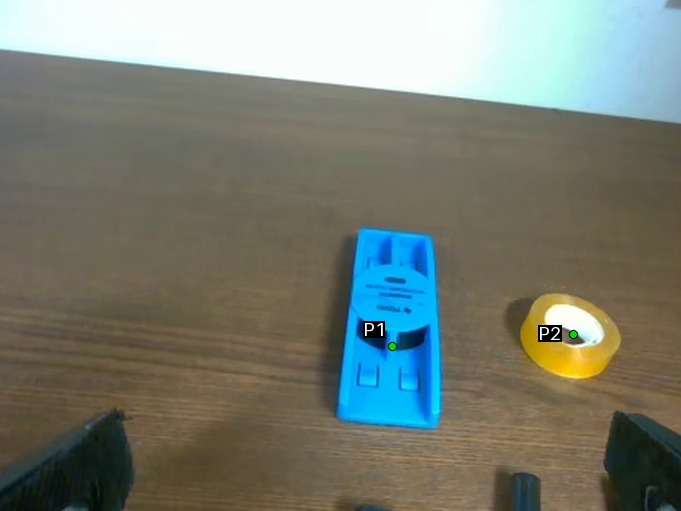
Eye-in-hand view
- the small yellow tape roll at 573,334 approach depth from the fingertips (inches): 7.9
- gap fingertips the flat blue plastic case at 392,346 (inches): 7.3
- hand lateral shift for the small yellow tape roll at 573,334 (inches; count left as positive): -5.0
